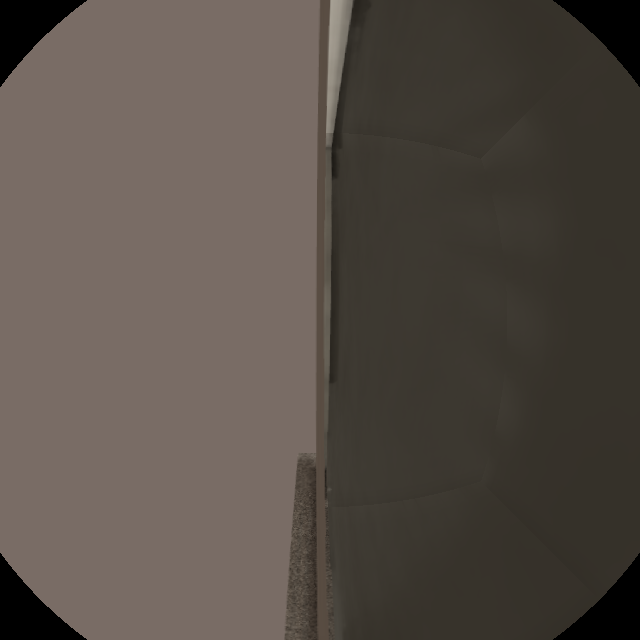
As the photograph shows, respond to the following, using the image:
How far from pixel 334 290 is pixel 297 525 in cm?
186.5

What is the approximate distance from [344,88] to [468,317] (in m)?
1.000

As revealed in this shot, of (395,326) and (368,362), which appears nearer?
(395,326)

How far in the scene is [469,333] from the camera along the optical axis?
5.35 inches

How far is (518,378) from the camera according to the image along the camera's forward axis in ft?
0.288

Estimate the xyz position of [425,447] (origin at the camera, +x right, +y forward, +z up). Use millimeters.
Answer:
(97, 184, -118)

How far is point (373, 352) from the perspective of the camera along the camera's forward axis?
1.342 ft

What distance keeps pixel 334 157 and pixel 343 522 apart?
70.19 inches

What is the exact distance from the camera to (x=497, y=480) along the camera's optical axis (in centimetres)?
8.5

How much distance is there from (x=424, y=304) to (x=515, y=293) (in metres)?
0.115

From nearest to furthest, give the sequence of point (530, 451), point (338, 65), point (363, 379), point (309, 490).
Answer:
point (530, 451) < point (363, 379) < point (338, 65) < point (309, 490)

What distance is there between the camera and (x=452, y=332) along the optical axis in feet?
0.518

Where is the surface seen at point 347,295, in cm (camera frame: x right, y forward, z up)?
(8.9, 76.3, 7.9)

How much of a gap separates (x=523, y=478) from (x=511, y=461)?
0.043 feet

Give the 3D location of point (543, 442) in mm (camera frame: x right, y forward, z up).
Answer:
(100, 62, -55)

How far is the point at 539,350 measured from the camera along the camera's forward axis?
0.075 m

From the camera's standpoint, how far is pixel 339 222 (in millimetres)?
992

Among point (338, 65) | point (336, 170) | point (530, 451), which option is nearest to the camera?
point (530, 451)

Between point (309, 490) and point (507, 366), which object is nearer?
point (507, 366)

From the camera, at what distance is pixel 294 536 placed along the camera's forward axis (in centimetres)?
132.3

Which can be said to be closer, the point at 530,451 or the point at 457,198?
the point at 530,451

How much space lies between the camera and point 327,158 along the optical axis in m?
1.420

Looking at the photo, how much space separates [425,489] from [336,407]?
994mm
